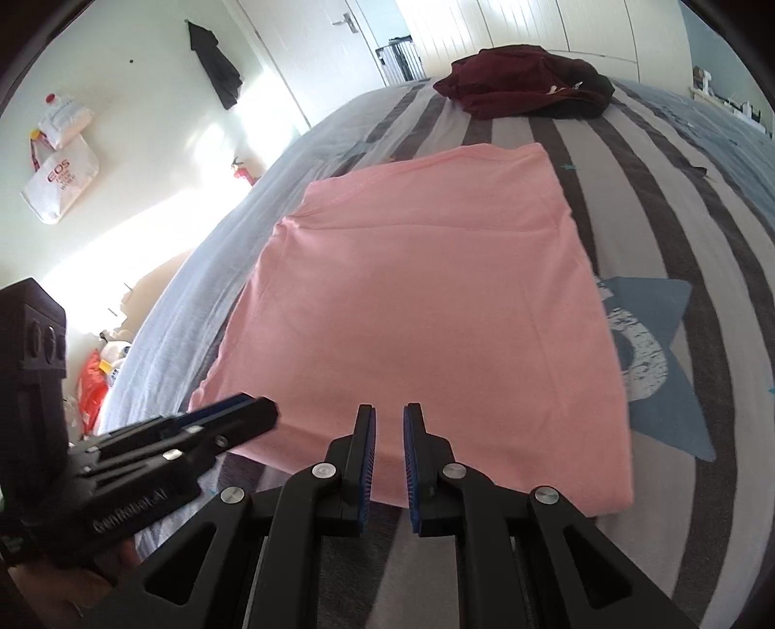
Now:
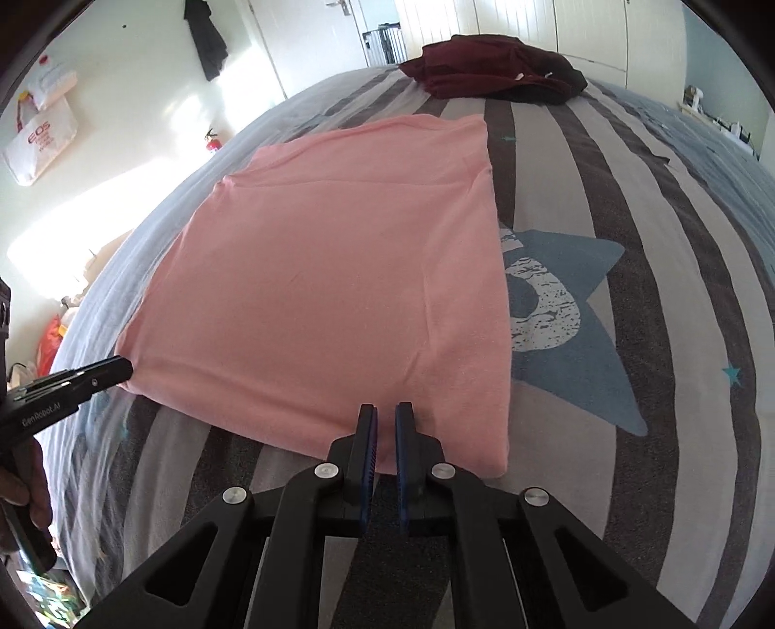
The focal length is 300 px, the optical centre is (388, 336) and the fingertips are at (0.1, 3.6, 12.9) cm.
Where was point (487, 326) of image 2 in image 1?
[604, 382]
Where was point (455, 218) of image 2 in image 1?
[554, 272]
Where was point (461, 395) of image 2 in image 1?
[592, 448]
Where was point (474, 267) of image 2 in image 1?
[584, 324]
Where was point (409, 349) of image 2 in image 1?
[537, 406]
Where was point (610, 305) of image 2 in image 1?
[687, 349]
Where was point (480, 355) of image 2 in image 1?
[603, 409]
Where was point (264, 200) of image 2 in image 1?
[337, 244]
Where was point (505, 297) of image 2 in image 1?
[614, 352]
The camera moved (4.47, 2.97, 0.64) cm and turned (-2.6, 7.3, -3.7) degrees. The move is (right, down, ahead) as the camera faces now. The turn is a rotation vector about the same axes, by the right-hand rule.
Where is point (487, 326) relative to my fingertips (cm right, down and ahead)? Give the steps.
In image 1: (604, 382)
Lens distortion: too large to triangulate
Depth ≈ 12.5 cm
Right of the camera ≈ 4.3 cm
Down from the camera ≈ -0.4 cm
Offset = (right, down, depth) - fingertips = (4.3, -0.4, 12.5) - (0.1, 3.6, 12.9) = (4.2, -4.0, -0.4) cm
If I closed now, would that point be between the fingertips? no
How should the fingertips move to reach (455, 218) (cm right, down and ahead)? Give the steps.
In image 1: (554, 272)
Lens distortion: too large to triangulate
Depth ≈ 16.9 cm
Right of the camera ≈ 4.1 cm
Down from the camera ≈ -7.2 cm
Offset = (right, down, depth) - fingertips = (4.1, -7.2, 16.9) - (0.1, 3.6, 12.9) = (4.0, -10.8, 4.0) cm
If I closed now, would that point be between the fingertips? no
